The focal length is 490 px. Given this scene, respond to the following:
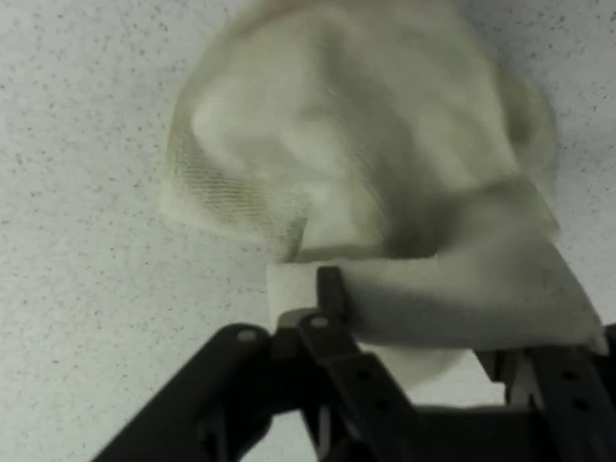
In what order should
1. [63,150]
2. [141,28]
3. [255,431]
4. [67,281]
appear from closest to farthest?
[255,431], [141,28], [63,150], [67,281]

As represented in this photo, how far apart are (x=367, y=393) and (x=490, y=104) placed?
14.2 centimetres

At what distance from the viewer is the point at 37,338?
244 mm

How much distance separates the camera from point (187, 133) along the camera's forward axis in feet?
0.638

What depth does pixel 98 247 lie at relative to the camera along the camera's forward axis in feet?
0.732

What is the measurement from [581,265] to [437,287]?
18.5 centimetres

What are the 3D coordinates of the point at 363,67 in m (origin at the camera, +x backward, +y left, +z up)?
(-0.183, -0.020, 0.061)

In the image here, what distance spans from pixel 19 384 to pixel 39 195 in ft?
0.379

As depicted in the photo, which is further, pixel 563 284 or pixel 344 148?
pixel 344 148

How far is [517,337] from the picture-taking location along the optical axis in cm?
12.3

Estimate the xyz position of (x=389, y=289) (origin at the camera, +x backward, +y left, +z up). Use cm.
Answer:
(-14.7, -2.5, -1.7)

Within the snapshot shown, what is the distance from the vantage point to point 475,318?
5.33 inches

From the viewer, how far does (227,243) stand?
234 mm

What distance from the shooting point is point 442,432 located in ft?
0.282

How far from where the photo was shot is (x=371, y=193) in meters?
0.192

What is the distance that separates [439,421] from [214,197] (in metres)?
0.143

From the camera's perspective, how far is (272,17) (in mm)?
178

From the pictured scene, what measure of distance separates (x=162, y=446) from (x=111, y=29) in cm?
15.1

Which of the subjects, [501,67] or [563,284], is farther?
[501,67]

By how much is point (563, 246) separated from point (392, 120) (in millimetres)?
148

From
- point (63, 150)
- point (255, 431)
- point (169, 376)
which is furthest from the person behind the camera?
point (169, 376)

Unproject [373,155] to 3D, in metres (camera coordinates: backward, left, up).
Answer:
(-0.189, -0.025, 0.029)
